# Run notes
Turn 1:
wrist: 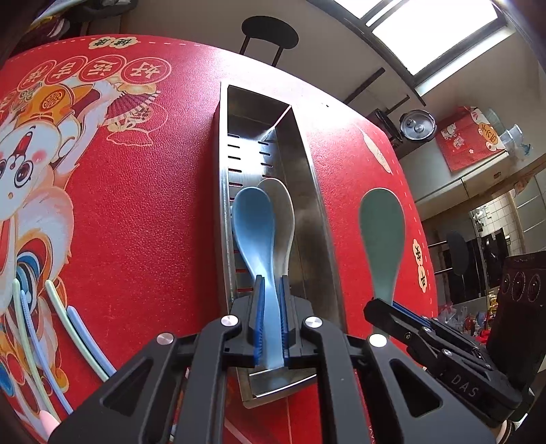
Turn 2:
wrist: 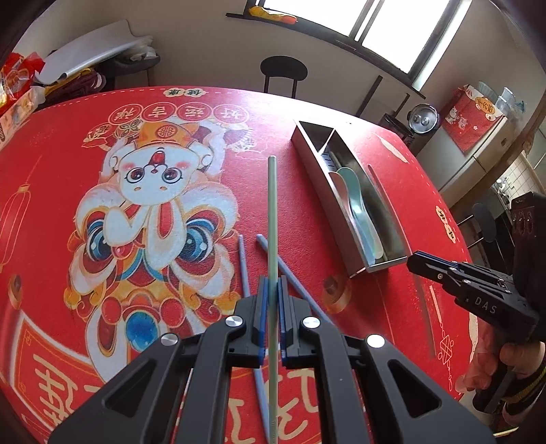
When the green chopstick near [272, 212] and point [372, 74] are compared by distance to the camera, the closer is the green chopstick near [272, 212].
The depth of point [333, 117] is 50 cm.
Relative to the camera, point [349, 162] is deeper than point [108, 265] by 17 cm.
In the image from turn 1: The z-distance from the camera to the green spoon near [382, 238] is 14 cm.
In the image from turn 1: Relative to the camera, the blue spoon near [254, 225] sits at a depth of 17 cm.
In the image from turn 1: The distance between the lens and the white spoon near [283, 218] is 17 cm.
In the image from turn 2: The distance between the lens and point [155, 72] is 79 cm.
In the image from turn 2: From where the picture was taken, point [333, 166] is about 36 cm away.
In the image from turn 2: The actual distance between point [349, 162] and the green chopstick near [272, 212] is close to 27 cm.
